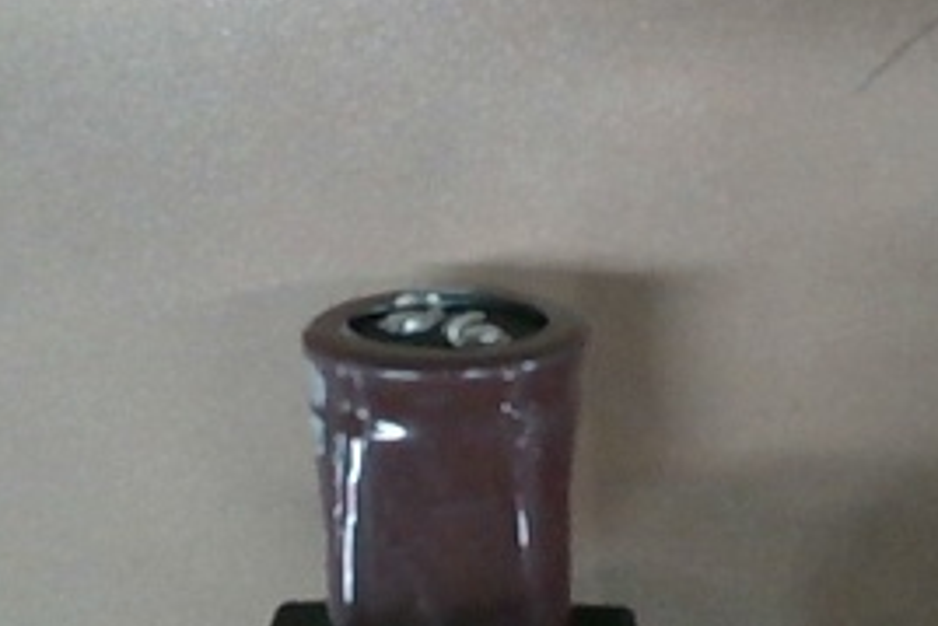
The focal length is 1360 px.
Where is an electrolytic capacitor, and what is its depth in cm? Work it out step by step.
Pixel: (442, 386)
Edges: (330, 601), (568, 601)
Span in pixels = 568 - 330 = 238 px
Real span ≈ 2.5 cm
Depth = focal length × real span / span in pixels = 1360 × 2.5 / 238 = 14.3 cm
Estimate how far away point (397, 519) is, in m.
0.14
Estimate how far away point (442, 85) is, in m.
0.16
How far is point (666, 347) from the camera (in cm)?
16.6
